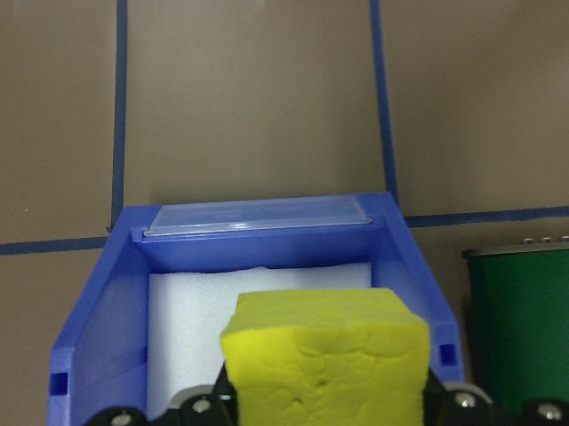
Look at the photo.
[INFO] depth of the spot at (x=279, y=35) (millimetres): 410
[INFO] less depth (the spot at (x=369, y=51) vs the spot at (x=16, y=286)): spot at (x=16, y=286)
[INFO] depth separation the spot at (x=204, y=397) to the spot at (x=125, y=65) (millimetres): 281
[INFO] d(the spot at (x=172, y=191), the spot at (x=279, y=35)) (millimetres): 188
[INFO] the spot at (x=263, y=64) depth estimate (millimetres): 401
[INFO] depth reading for the spot at (x=172, y=191) (millimetres): 370
[INFO] distance the spot at (x=263, y=64) to the spot at (x=125, y=65) (millimetres): 133
